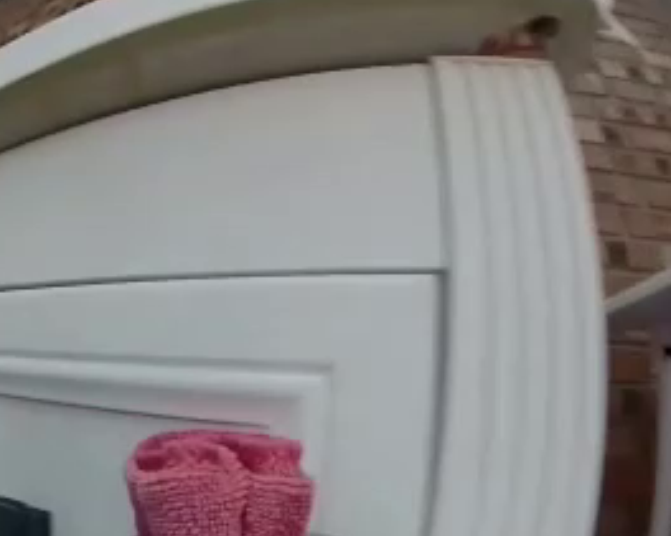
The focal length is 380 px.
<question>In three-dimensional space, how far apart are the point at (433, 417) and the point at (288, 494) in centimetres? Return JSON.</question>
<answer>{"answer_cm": 5.4}</answer>
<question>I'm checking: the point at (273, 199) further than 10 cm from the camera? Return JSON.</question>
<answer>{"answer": true}</answer>
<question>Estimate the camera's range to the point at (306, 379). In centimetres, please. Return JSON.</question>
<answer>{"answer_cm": 12.0}</answer>
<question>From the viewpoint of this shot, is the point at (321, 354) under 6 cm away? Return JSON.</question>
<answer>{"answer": false}</answer>
